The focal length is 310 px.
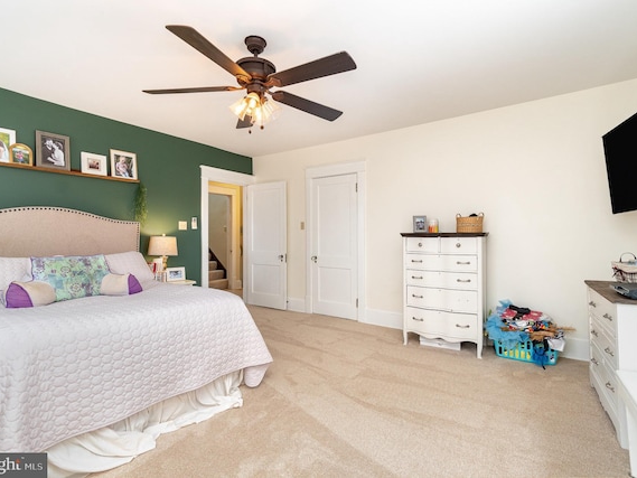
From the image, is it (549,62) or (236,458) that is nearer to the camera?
(236,458)

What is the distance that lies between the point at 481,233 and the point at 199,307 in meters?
2.59

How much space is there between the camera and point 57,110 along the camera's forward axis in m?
3.19

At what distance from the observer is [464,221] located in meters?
3.16

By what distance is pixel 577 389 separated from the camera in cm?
230

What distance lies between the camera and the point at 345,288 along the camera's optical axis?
440 centimetres

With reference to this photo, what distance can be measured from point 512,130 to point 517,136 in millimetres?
84

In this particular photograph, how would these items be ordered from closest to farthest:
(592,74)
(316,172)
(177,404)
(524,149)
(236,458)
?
(236,458) < (177,404) < (592,74) < (524,149) < (316,172)

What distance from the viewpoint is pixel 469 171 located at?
340 cm

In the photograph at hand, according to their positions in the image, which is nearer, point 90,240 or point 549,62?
point 549,62

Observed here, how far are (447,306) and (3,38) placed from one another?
4110mm

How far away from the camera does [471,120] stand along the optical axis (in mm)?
3383

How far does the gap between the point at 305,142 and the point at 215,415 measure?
3.52m

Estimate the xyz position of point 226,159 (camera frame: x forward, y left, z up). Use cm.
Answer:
(488, 142, 124)

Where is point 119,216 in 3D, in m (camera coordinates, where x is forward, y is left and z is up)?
(3.63, 2.28, 0.26)

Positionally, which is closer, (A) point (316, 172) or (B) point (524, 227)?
(B) point (524, 227)

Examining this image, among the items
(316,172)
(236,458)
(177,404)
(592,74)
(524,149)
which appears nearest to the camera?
(236,458)

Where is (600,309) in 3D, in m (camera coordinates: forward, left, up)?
(2.01, -1.89, -0.47)

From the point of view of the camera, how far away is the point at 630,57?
7.48 feet

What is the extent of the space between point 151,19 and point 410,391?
3063mm

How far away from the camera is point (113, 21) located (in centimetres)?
196

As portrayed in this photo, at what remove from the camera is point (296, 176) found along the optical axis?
15.9 ft

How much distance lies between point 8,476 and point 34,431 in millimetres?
166
